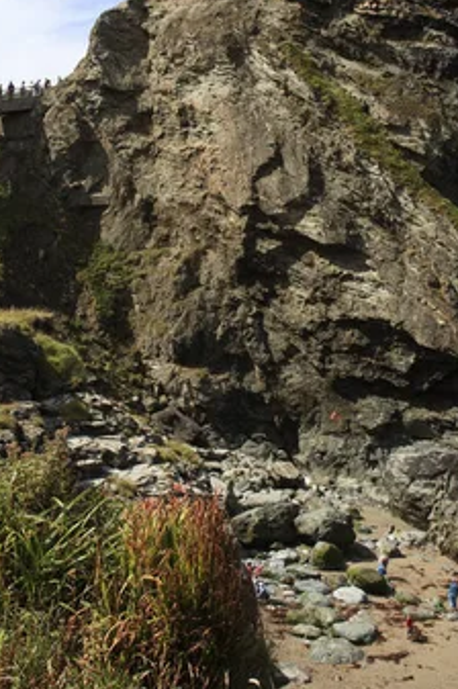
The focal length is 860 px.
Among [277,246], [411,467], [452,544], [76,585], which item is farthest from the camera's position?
[277,246]

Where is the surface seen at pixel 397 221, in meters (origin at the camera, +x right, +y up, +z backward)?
(7.23, 5.30, -37.43)

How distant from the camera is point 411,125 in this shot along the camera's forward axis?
40216 millimetres

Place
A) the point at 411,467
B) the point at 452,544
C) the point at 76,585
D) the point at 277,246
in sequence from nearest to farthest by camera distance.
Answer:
1. the point at 76,585
2. the point at 452,544
3. the point at 411,467
4. the point at 277,246

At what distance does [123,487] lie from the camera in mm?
20417

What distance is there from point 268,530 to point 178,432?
1234cm

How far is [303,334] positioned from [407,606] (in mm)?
17697

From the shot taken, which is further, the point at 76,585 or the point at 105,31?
the point at 105,31

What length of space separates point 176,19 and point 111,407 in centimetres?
2228

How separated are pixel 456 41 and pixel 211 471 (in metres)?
24.4

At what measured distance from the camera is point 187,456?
31.8 m

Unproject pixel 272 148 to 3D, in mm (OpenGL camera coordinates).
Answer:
(2040, 9127, -39809)

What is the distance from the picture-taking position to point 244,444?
128 ft

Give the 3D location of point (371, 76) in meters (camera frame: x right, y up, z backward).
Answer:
(6.90, 13.04, -41.80)

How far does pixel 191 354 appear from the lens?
4119cm

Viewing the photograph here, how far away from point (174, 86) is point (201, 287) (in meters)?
10.8

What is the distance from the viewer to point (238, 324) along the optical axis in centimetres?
4063

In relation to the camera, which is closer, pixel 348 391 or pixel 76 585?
pixel 76 585

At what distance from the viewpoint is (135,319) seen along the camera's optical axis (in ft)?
144

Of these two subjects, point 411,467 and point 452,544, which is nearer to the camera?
point 452,544

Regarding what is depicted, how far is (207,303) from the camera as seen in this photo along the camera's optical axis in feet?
136

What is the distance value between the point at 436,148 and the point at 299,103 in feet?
21.7

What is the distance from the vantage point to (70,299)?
45380 millimetres
